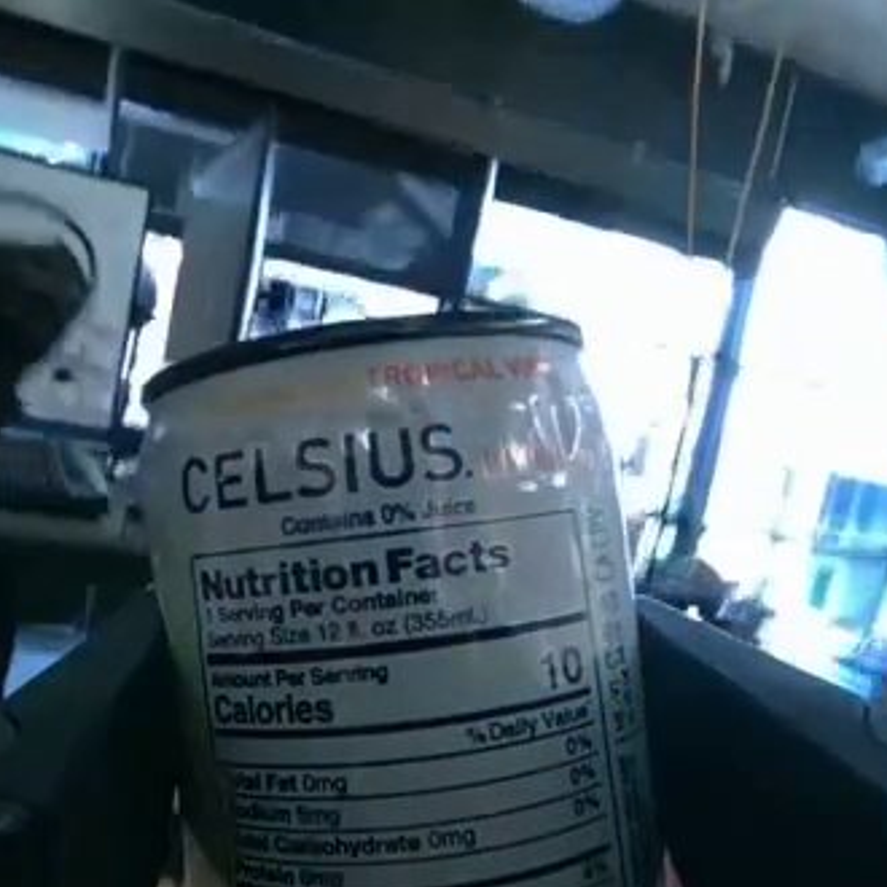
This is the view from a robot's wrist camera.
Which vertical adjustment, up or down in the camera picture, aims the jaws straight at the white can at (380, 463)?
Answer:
up
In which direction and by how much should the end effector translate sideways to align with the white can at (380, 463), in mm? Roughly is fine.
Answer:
7 left
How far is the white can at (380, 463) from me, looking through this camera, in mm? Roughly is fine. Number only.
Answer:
80
